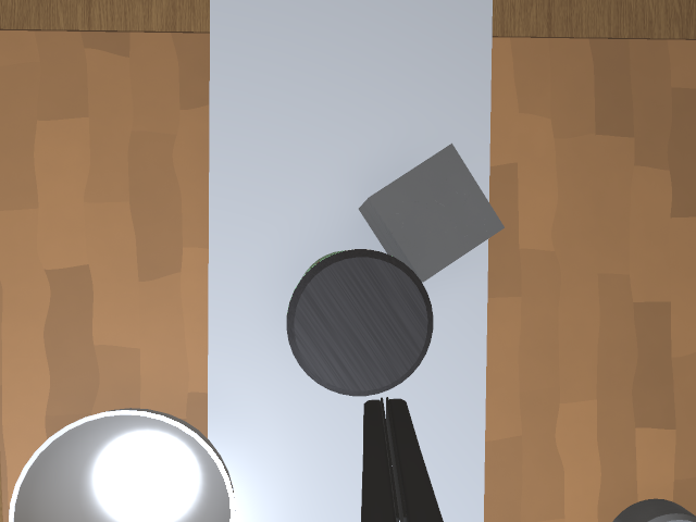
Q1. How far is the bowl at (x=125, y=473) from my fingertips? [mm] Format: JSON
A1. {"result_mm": 268}

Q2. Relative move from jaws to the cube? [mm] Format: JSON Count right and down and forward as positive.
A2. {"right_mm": 45, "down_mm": -5, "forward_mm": 145}

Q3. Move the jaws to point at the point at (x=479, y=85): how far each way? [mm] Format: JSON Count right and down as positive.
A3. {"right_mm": 98, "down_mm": -69}

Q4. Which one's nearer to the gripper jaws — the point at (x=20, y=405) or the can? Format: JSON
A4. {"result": "can"}

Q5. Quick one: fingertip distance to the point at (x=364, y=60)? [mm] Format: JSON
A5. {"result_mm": 269}

